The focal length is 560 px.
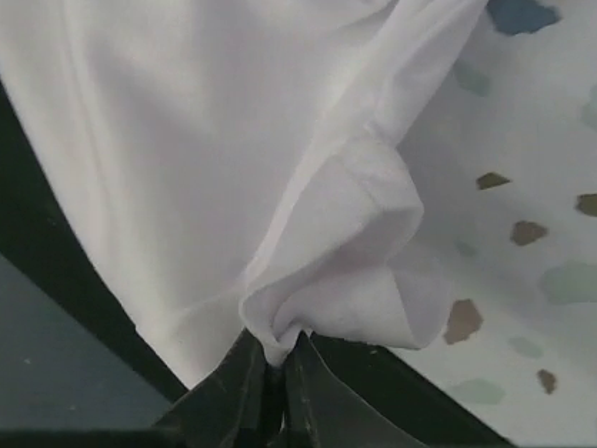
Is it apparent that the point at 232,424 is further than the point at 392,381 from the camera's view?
No

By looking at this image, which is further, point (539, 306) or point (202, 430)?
point (539, 306)

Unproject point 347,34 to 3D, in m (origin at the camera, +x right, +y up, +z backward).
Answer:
(0.015, 0.058, -0.177)

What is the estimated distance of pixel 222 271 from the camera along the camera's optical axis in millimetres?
184

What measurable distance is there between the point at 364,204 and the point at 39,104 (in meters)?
0.15

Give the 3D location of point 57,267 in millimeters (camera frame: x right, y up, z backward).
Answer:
(-129, -23, -294)

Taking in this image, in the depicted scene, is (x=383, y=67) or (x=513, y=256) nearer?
(x=383, y=67)

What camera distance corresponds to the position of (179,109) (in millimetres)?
192

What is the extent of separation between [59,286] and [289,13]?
0.20 metres

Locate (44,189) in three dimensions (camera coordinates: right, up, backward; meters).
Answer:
(-0.126, 0.017, -0.276)

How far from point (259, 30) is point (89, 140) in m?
0.07

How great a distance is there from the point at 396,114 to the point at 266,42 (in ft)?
0.16

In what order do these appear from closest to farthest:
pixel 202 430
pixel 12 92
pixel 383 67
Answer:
pixel 202 430 < pixel 383 67 < pixel 12 92

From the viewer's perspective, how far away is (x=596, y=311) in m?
0.18

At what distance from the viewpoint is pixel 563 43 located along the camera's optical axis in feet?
0.52

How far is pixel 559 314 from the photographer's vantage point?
18.7cm

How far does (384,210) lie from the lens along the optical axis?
0.14 metres

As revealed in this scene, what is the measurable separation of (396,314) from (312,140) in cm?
6.4

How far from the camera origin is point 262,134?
0.19m

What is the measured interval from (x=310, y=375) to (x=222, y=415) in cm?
2.3

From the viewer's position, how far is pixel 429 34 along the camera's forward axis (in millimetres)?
160

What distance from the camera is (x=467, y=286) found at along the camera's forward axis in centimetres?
19.8

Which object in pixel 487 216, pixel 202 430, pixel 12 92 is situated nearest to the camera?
pixel 202 430
